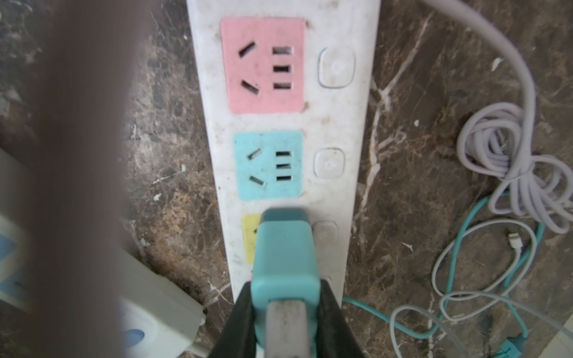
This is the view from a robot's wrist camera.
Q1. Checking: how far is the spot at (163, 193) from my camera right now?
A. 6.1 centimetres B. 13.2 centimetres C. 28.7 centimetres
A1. B. 13.2 centimetres

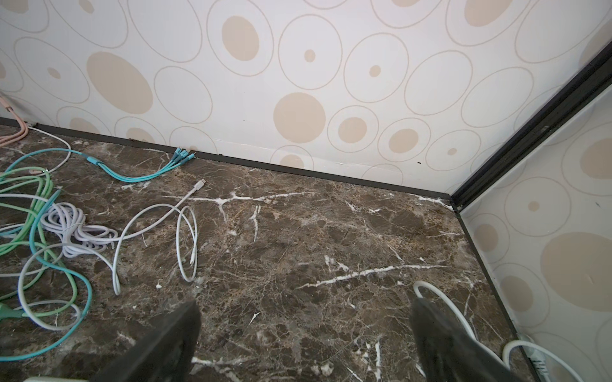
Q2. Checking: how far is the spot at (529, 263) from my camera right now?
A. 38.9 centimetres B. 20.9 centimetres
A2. A. 38.9 centimetres

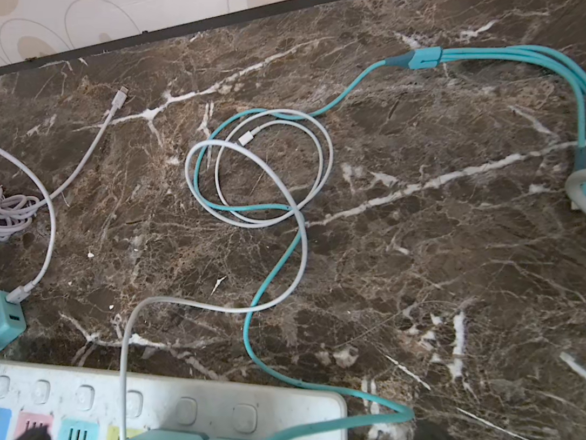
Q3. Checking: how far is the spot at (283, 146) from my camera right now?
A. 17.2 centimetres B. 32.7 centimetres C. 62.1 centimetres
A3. B. 32.7 centimetres

